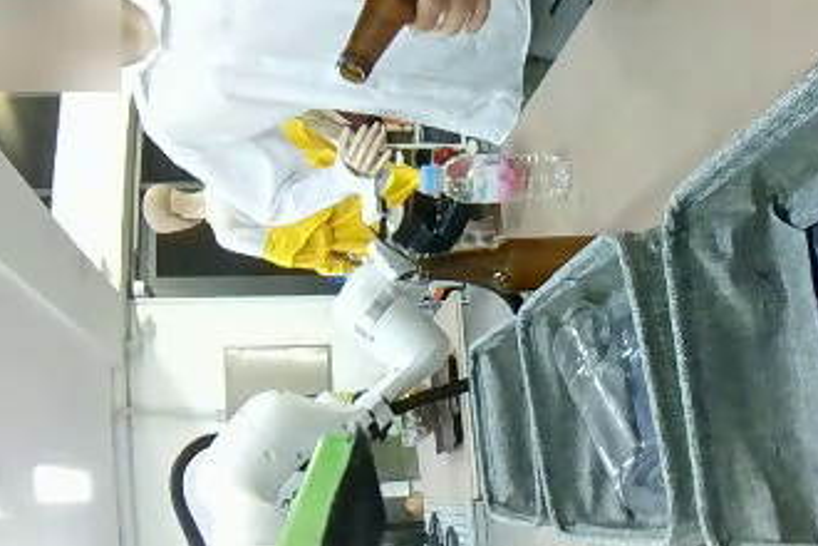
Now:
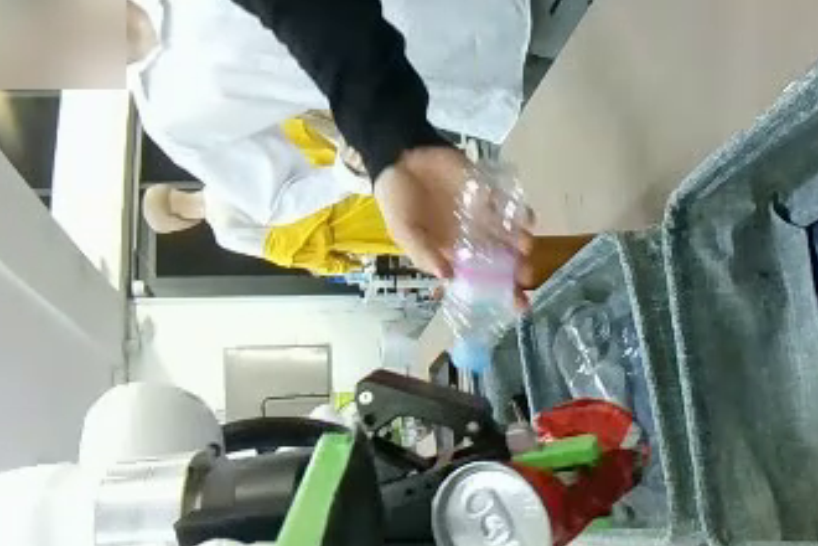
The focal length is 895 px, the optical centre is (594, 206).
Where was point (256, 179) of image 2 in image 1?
[256, 180]
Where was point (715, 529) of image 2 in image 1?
[714, 531]
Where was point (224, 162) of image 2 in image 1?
[224, 163]
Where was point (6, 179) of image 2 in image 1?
[7, 180]
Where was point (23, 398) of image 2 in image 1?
[24, 398]
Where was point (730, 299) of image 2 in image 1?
[729, 300]
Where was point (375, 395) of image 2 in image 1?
moved
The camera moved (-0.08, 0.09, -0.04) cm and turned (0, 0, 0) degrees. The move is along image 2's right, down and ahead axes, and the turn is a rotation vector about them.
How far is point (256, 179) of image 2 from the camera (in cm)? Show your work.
Same point in image 1: (256, 180)
Lens distortion: too large to triangulate
Depth ≈ 156.4 cm
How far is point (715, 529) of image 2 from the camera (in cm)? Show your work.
Same point in image 1: (714, 531)
Lens distortion: too large to triangulate
Depth ≈ 49.3 cm
